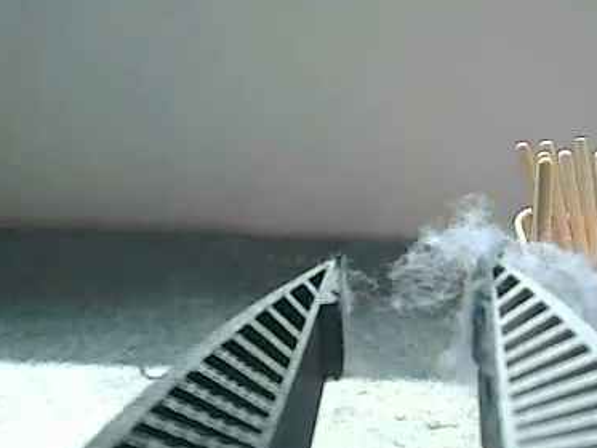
Of point x=541, y=384 and point x=501, y=188, the camera is closer to point x=541, y=384.
Of point x=560, y=221 and point x=20, y=154, the camera is closer to point x=560, y=221.
Of the white wall located at x=268, y=52 and point x=562, y=324, the camera is closer to point x=562, y=324.
The segment joining point x=501, y=188 and the white wall located at x=268, y=52 has a length of 0.20 m.
From the lens, point x=522, y=71 is about 0.49 m away.
The actual distance between point x=181, y=260 and point x=541, y=384 is close to 0.47 m.
